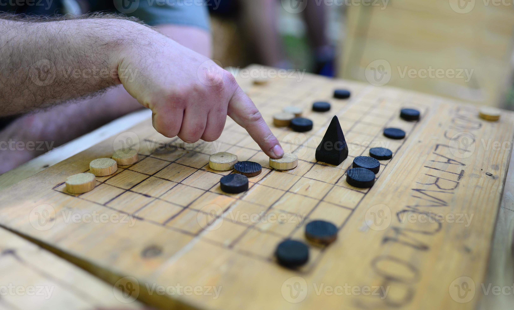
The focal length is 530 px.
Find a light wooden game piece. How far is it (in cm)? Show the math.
Position in the image: (80, 183)
Opposite edges: (66, 186), (95, 179)
Apparent size = sqrt((95 - 66)**2 + (186 - 179)**2) = 30 px
True size ~ 2.8 cm
Distance = focal length * true size / apparent size = 530 * 2.8 / 30 = 49.5 cm
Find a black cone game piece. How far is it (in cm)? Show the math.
Position in the image: (332, 144)
Opposite edges: (330, 163), (336, 116)
Apparent size = sqrt((336 - 330)**2 + (163 - 116)**2) = 47 px
True size ~ 4.7 cm
Distance = focal length * true size / apparent size = 530 * 4.7 / 47 = 53.0 cm
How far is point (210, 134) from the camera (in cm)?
53.7
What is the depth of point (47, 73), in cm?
54.5
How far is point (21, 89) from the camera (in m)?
0.548
